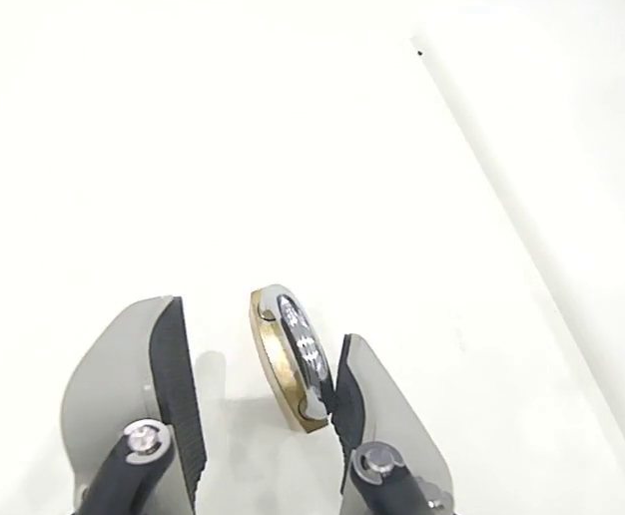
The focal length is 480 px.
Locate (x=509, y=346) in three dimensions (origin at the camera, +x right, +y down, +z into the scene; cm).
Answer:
(7.3, 3.3, 17.8)

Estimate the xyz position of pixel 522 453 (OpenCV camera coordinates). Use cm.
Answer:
(7.6, 7.0, 16.7)

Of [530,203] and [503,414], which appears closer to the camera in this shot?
[503,414]

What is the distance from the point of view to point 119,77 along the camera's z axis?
186 millimetres

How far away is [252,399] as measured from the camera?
0.518ft

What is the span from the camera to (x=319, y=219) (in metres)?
0.181

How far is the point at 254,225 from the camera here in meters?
0.177

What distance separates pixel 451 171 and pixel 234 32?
9.9cm

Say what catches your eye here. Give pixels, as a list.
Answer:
- lock [291,362]

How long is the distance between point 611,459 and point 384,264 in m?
0.111

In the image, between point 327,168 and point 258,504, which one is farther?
point 327,168

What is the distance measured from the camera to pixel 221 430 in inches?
6.02

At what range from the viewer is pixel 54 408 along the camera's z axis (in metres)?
0.147

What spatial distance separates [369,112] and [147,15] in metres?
0.093

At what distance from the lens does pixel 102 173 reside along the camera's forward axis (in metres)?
0.174

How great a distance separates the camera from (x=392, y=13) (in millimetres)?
213

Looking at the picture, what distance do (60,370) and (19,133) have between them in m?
0.089

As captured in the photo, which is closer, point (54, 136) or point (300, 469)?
point (300, 469)
